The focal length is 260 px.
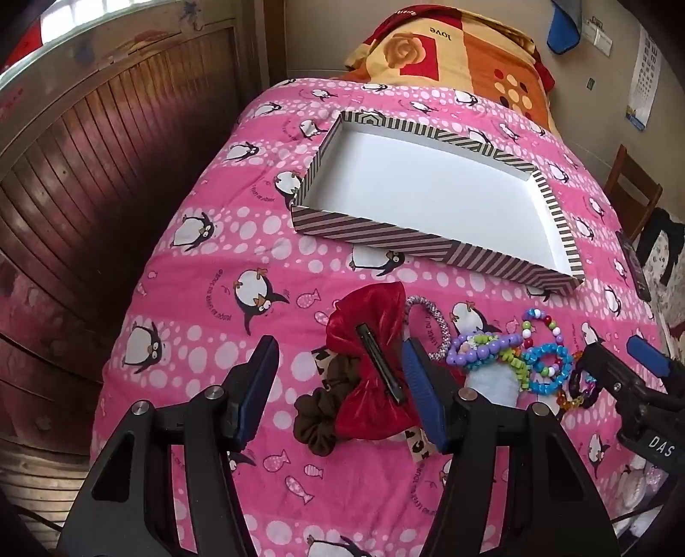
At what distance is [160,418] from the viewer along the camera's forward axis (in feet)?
0.206

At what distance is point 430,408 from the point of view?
7.6 centimetres

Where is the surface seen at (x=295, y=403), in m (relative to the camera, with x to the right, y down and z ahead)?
(-0.029, 0.084, 0.164)

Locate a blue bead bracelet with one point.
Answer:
(549,366)

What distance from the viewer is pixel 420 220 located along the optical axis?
27.0 centimetres

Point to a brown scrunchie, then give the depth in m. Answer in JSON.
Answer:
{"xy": [319, 421], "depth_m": 0.157}

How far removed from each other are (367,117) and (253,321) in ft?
1.063

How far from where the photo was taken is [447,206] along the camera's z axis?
285 mm

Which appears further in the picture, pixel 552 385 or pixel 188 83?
pixel 188 83

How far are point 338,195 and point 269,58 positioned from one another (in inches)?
24.56

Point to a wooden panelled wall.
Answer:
[86, 180]

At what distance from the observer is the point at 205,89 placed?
1.285ft

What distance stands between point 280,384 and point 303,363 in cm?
2.4

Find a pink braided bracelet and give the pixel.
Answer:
(430, 325)

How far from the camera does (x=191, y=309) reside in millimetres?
207

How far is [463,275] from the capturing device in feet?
0.783

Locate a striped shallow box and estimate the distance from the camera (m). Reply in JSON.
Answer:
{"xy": [367, 233], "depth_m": 0.230}

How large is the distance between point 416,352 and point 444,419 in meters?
0.036

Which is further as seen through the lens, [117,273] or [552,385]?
[117,273]

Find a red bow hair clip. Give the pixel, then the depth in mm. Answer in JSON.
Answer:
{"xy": [369, 366], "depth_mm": 154}

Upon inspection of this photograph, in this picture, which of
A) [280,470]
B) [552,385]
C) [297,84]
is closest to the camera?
[280,470]

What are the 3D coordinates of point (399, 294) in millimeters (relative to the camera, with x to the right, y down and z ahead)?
(40, 9, 173)

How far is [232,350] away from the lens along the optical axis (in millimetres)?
192
